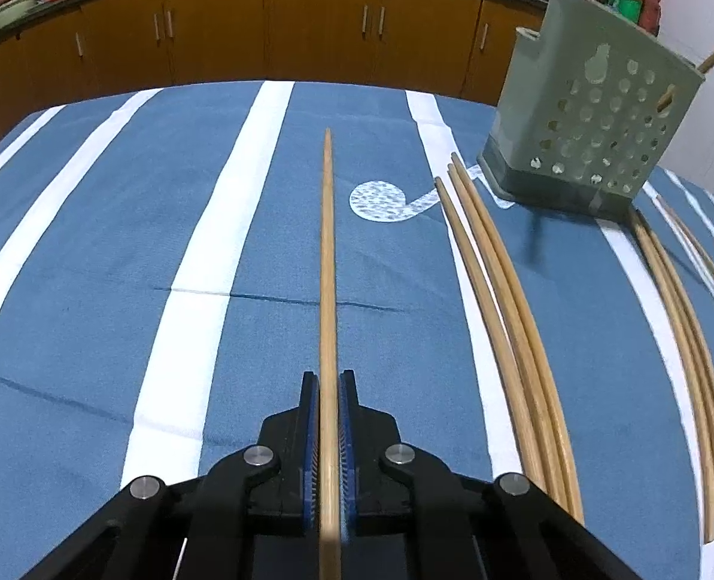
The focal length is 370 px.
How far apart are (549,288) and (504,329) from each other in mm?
45

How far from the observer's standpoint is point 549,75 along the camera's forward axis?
15.6cm

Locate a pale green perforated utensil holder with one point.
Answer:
(594,142)

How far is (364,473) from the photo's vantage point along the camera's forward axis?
73 mm

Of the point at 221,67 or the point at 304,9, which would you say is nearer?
the point at 304,9

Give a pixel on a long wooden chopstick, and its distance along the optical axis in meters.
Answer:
(327, 261), 0.166 meters

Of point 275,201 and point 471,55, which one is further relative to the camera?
point 471,55

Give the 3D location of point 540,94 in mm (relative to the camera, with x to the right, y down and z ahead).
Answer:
(105, -108, 168)

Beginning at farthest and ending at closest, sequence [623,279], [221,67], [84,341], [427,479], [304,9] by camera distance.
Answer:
[221,67] > [304,9] > [623,279] > [84,341] > [427,479]

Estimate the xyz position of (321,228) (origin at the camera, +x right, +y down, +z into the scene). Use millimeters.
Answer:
(-17, -31, 182)

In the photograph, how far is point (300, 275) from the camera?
16.3 cm

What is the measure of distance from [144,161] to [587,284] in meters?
0.29

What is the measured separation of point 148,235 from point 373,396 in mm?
136

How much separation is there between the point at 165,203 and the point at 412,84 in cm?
132.1

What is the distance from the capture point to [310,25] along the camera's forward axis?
1.04 meters

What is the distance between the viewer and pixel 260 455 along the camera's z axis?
7.6cm

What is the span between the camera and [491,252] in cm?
18.4

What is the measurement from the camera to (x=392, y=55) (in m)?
1.14

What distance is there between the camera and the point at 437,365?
0.14 metres
